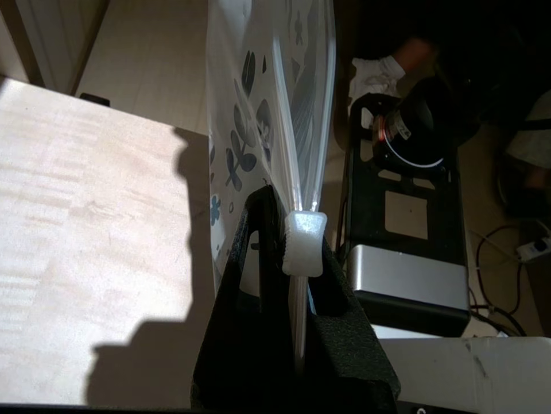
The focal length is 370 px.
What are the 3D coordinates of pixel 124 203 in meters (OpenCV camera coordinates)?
(-0.109, -0.002, 0.262)

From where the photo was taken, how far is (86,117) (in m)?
0.28

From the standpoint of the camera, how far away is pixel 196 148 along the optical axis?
0.30 m

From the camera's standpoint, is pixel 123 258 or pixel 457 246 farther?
pixel 457 246

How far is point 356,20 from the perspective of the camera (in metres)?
1.26

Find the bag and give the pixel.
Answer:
[264,87]

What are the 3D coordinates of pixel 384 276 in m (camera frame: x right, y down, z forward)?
(0.118, 0.075, 0.416)

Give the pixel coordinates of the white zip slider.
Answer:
[302, 246]

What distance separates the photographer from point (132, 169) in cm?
27.3

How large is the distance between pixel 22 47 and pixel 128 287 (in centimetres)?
18.4

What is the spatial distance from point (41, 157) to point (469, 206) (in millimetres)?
1456

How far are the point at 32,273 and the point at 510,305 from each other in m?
1.49

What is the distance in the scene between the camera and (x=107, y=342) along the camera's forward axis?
22.7 centimetres

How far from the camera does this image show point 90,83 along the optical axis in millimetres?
1074

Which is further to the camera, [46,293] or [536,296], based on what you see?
[536,296]

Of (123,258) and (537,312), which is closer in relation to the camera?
(123,258)

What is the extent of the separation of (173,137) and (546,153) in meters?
1.47

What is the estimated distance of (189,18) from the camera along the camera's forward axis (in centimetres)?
129.2

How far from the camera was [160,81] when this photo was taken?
1163 mm
